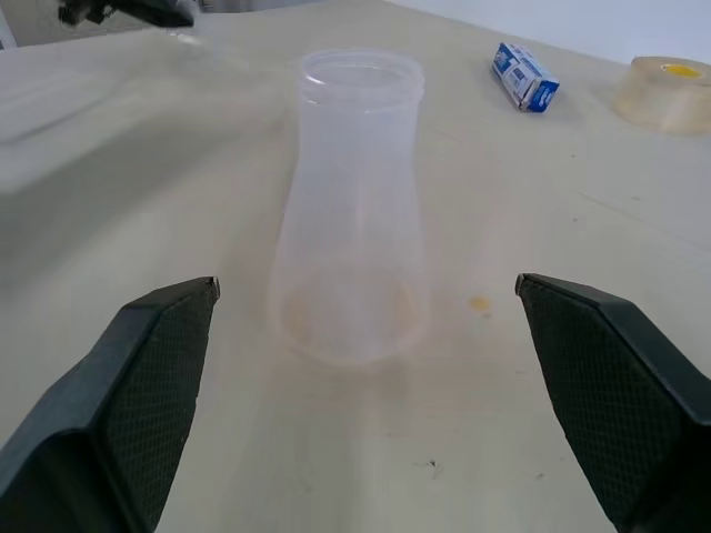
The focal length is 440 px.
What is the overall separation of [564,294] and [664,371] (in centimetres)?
2.5

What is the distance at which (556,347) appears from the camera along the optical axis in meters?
0.085

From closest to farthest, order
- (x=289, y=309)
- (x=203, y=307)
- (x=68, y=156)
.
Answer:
(x=203, y=307) < (x=289, y=309) < (x=68, y=156)

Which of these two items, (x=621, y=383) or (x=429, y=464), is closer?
(x=621, y=383)

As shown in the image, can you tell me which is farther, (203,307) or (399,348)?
(399,348)

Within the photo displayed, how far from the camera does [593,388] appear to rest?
73mm

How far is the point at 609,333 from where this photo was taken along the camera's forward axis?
0.069 m

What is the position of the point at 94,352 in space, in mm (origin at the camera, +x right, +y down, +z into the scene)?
(-38, 13, 64)

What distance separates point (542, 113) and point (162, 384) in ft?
1.613

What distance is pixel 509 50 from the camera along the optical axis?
0.521 m

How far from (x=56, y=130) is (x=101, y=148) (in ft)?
0.196

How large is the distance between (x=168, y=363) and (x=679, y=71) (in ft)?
1.934

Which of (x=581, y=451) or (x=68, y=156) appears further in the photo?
(x=68, y=156)

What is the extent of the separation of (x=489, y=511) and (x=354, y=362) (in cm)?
8.4

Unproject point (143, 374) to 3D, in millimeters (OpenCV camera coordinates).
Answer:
(-30, 16, 64)

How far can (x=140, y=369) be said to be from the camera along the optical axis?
0.063 m

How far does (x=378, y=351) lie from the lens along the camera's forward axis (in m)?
0.218

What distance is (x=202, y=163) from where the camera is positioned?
0.347 meters

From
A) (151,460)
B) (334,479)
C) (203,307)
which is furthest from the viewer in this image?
(334,479)

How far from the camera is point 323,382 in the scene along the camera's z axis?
0.203 meters

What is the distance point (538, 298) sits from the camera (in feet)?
0.308

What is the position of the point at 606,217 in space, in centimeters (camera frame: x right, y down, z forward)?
(18.8, -3.6, 31.9)

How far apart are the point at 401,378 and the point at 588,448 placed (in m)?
0.135
